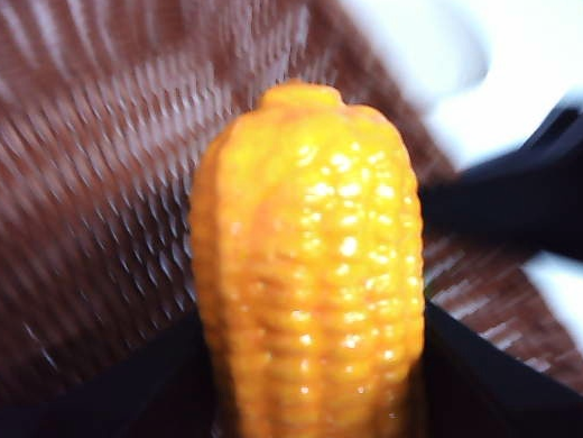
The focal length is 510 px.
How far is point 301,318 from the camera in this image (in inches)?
4.46

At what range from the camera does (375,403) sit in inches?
4.66

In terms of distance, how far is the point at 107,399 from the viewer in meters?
0.102

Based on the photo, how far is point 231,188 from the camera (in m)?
0.114

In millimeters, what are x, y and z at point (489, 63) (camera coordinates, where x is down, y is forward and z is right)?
(-193, 619, 246)

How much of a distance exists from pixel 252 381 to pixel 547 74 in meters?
0.674

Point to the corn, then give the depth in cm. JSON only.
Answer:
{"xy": [308, 284], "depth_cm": 11.2}

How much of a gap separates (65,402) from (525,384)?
89 millimetres

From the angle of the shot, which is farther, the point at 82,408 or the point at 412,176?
the point at 412,176

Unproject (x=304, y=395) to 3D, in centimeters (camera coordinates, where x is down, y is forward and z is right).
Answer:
(4.0, 11.6, 0.3)

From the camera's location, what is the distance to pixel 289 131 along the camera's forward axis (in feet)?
0.377

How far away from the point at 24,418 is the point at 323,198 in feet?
0.219

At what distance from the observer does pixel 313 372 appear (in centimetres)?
11.5

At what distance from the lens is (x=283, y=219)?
11.0cm

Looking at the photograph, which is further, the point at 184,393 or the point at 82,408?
the point at 184,393

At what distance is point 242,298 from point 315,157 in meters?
0.035

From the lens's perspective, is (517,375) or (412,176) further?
(412,176)

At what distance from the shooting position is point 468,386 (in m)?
0.108
